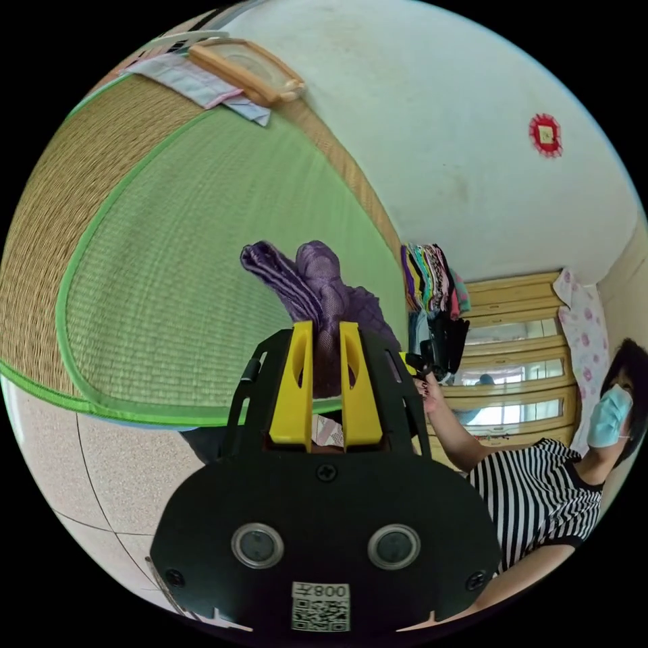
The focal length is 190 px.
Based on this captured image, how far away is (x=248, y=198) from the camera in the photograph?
24.5 cm

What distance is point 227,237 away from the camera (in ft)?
0.720

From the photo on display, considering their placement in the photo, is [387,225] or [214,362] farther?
[387,225]

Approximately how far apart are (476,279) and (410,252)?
908 millimetres

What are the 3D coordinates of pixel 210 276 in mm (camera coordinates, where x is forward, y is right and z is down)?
(200, -144, -65)

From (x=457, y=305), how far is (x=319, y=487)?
59.11 inches

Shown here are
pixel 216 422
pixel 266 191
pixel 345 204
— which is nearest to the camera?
pixel 216 422

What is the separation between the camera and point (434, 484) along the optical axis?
4.0 cm

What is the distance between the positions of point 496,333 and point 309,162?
5.897 ft

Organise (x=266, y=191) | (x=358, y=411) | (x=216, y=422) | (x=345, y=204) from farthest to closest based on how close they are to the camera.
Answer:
(x=345, y=204) > (x=266, y=191) > (x=216, y=422) > (x=358, y=411)

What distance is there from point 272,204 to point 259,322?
0.212 metres

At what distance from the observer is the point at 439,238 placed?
101.2 centimetres

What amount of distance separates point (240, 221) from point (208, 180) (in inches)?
3.27

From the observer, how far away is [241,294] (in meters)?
0.236

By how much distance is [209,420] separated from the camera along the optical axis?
17.8 cm

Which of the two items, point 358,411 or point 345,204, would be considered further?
point 345,204

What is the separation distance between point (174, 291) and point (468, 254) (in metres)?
1.597

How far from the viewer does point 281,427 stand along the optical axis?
6.5 cm

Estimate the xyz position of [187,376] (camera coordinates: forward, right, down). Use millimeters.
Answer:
(169, -152, 50)

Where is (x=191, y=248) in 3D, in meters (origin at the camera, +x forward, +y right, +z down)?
(0.179, -0.163, -0.097)

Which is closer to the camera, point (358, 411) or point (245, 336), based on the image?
point (358, 411)

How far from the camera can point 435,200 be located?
74.9cm

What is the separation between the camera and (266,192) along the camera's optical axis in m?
0.273
